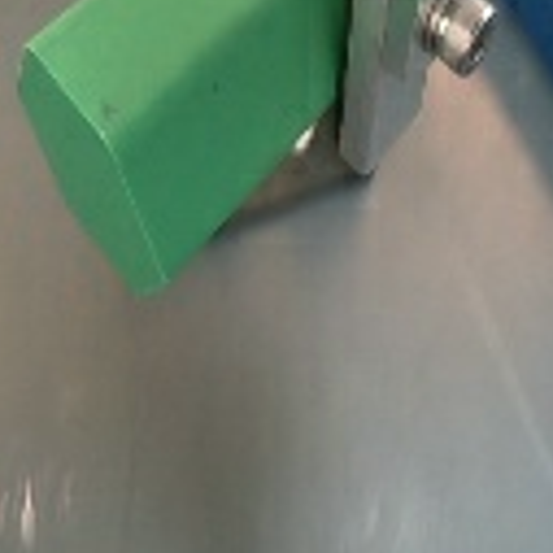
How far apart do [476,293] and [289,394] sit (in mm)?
96

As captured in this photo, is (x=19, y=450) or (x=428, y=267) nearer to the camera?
(x=19, y=450)

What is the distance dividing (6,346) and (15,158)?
3.15 inches

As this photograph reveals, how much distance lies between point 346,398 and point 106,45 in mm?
217

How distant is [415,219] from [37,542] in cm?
20.1

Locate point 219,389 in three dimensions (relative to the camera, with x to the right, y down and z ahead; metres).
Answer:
(-0.025, 0.036, 0.300)

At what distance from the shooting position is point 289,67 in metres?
0.118

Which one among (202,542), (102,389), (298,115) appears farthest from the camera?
(102,389)

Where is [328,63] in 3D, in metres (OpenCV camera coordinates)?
(0.010, -0.030, 0.127)

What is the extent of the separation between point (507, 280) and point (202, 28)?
0.830 ft

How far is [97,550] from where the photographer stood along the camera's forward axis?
27.4cm

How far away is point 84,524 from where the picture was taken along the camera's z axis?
277 millimetres

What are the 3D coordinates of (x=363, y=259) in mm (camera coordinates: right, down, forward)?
(41, -7, 327)

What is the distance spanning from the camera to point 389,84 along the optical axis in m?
0.118

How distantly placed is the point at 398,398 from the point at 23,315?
0.558 feet

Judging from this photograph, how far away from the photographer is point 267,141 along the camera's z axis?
0.123 meters

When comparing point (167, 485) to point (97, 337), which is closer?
point (167, 485)

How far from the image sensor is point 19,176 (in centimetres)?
34.0

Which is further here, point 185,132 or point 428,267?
point 428,267

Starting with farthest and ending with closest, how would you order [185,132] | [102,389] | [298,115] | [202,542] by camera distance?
[102,389], [202,542], [298,115], [185,132]

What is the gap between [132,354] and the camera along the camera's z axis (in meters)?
0.305

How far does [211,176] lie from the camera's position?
4.50 inches

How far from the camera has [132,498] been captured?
11.10 inches
